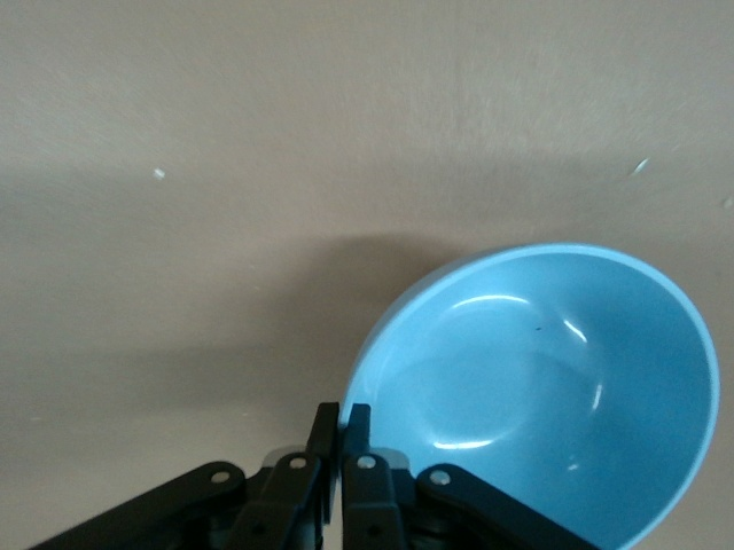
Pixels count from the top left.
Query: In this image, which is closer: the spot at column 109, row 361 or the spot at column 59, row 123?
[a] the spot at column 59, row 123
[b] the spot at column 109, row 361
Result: a
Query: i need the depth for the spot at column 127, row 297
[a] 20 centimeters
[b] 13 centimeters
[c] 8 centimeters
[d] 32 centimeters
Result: a
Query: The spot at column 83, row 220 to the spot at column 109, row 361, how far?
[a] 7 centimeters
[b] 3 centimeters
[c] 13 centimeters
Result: a
